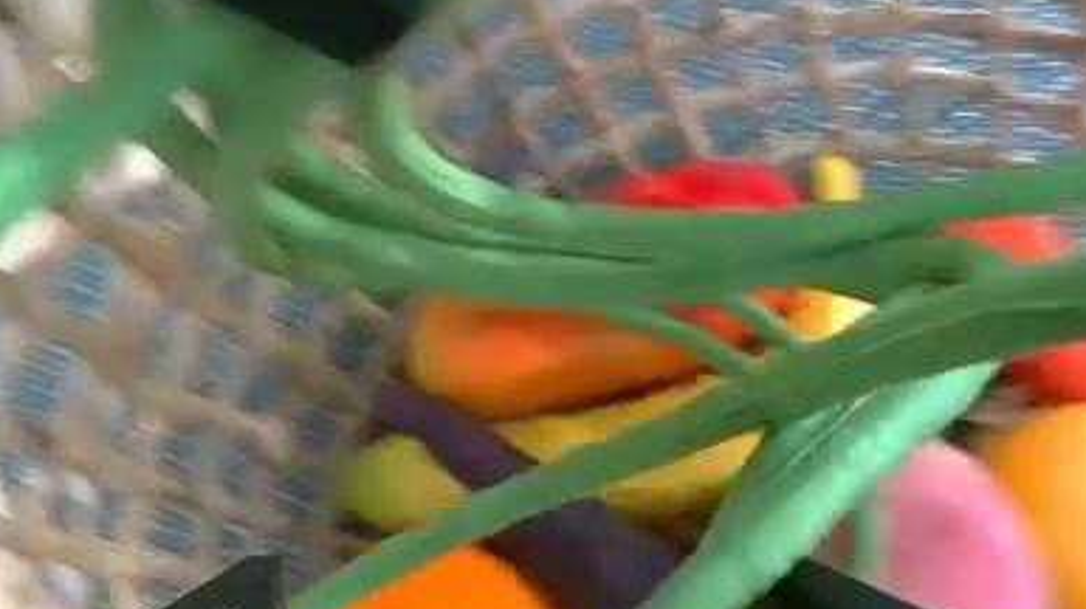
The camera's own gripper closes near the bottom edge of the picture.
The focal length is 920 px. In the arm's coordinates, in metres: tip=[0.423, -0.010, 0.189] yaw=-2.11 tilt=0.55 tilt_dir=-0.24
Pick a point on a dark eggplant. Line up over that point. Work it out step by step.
Dark eggplant: pixel (610, 587)
Spot straight below the gripper: (571, 583)
Offset right in the image ≈ 0.009 m
Offset up in the image ≈ 0.000 m
Image right, in the arm's axes = (cos(yaw), sin(yaw)) = (cos(-2.11), sin(-2.11)) = (-0.513, -0.858)
Image up, in the arm's axes = (-sin(yaw), cos(yaw)) = (0.858, -0.513)
Move = offset right × image right + offset up × image up = 0.009 × (-0.513, -0.858) + 0.000 × (0.858, -0.513) = (-0.005, -0.008) m
Target = tip + move = (0.423, -0.010) + (-0.005, -0.008) = (0.418, -0.018) m
Length of the move = √((-0.005)² + (-0.008)²) = 0.009 m
Lined up to begin with (within 0.02 m)? 0.009 < 0.02, so yes
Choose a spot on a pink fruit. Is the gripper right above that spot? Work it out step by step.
Pink fruit: pixel (949, 559)
Spot straight below the gripper: (571, 583)
Offset right in the image ≈ 0.086 m
Offset up in the image ≈ 0.006 m
Image right, in the arm's axes = (cos(yaw), sin(yaw)) = (cos(-2.11), sin(-2.11)) = (-0.513, -0.858)
Image up, in the arm's axes = (-sin(yaw), cos(yaw)) = (0.858, -0.513)
Move = offset right × image right + offset up × image up = 0.086 × (-0.513, -0.858) + 0.006 × (0.858, -0.513) = (-0.039, -0.077) m
Target = tip + move = (0.423, -0.010) + (-0.039, -0.077) = (0.384, -0.087) m
Length of the move = √((-0.039)² + (-0.077)²) = 0.086 m
Lined up (within 0.02 m)? 0.086 ≥ 0.02, so no
